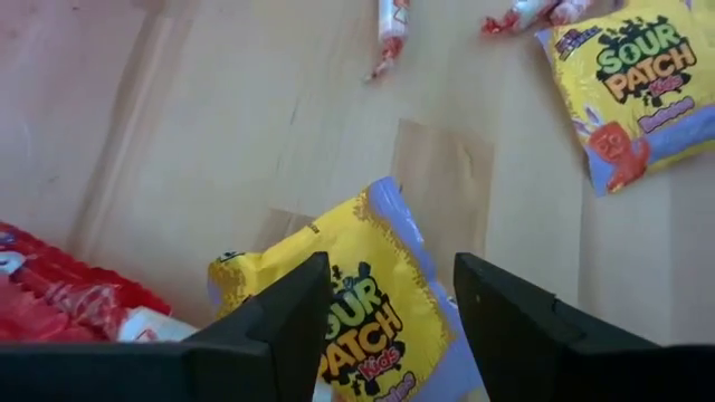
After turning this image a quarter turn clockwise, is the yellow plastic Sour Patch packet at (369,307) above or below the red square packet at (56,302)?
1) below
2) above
1
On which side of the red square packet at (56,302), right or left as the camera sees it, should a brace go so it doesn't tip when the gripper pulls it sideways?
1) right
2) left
1
